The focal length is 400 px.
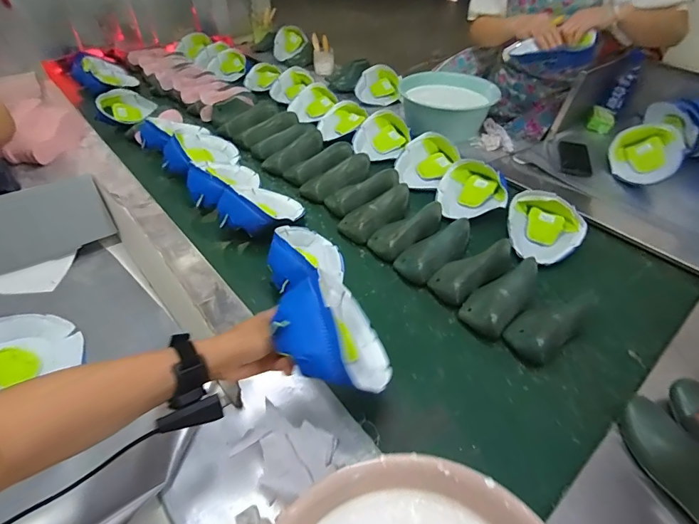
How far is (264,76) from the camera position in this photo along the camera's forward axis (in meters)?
1.62

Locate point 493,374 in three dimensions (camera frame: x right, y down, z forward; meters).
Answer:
(0.246, 0.191, 0.677)

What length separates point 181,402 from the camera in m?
0.44

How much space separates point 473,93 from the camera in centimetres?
131.0

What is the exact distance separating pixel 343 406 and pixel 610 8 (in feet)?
3.77

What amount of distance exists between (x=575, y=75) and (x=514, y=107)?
0.19 meters

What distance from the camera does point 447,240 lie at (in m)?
0.85

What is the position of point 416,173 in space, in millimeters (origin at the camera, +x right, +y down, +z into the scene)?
(184, -245, 1096)

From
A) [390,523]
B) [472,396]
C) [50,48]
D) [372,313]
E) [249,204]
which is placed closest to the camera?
[390,523]

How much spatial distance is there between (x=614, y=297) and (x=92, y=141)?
1.41 m

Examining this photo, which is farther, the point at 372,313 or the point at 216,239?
the point at 216,239

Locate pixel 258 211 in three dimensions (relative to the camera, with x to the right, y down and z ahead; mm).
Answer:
(-191, -105, 834)

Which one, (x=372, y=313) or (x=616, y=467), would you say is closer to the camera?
(x=616, y=467)

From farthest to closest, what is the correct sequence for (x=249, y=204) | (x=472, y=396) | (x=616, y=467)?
(x=249, y=204), (x=472, y=396), (x=616, y=467)

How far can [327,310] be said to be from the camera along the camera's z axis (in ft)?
1.52

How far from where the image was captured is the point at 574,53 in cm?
98.5

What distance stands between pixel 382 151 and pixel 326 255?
49.2cm

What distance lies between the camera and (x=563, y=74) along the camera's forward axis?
4.029 feet

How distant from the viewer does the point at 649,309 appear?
2.534 feet

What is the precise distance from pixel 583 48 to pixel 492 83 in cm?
35.3

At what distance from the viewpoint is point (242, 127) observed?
50.50 inches

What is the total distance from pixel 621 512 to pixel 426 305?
16.19 inches

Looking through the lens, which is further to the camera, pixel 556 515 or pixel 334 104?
pixel 334 104
